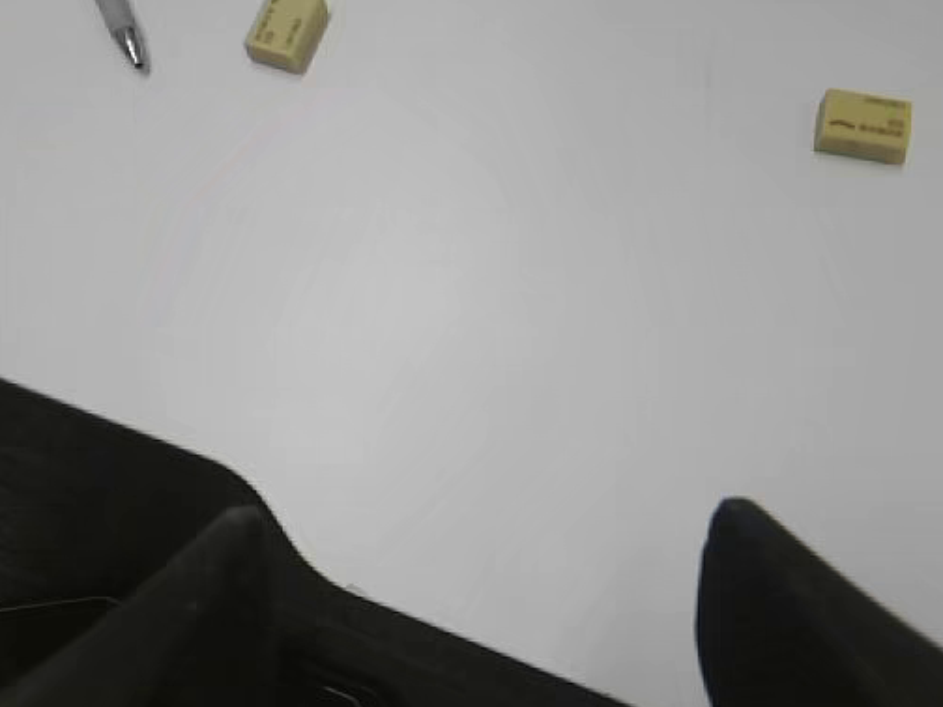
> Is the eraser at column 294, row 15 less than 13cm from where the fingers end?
no
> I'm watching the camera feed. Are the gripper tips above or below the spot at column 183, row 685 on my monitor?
above
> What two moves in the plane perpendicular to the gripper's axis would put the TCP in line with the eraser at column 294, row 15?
left: 7.0cm, up: 5.5cm
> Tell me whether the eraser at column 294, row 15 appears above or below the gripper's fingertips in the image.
above
